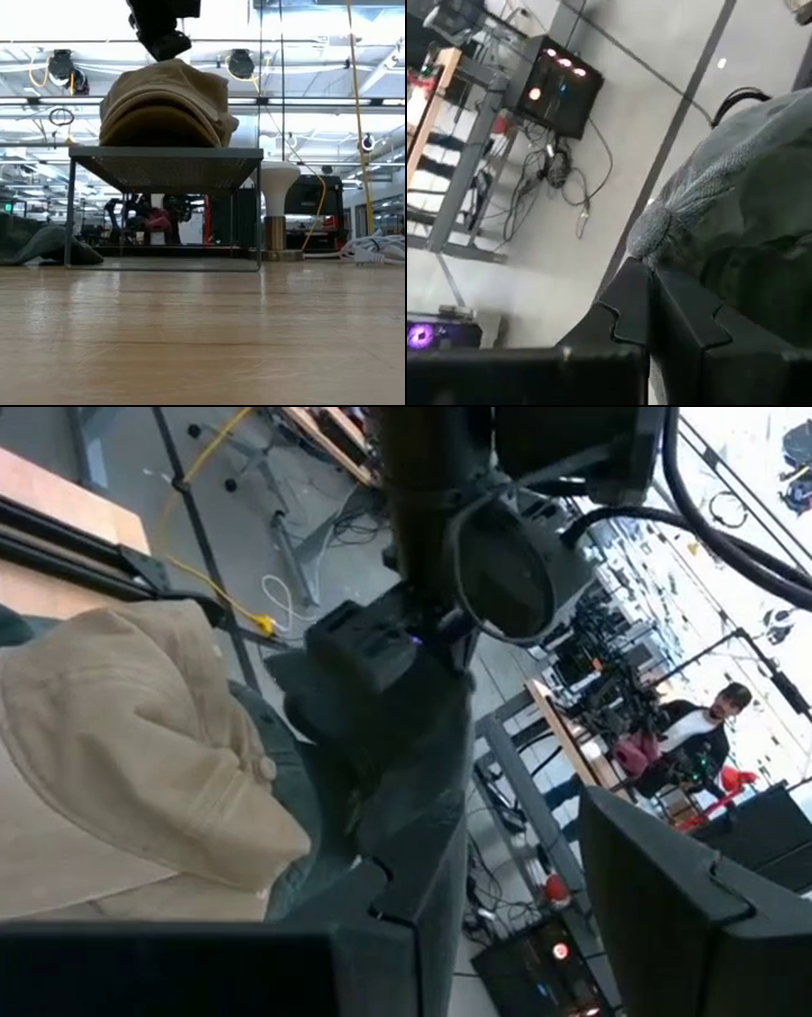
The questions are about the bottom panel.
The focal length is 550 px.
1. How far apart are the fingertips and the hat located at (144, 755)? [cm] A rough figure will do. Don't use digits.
eighteen centimetres
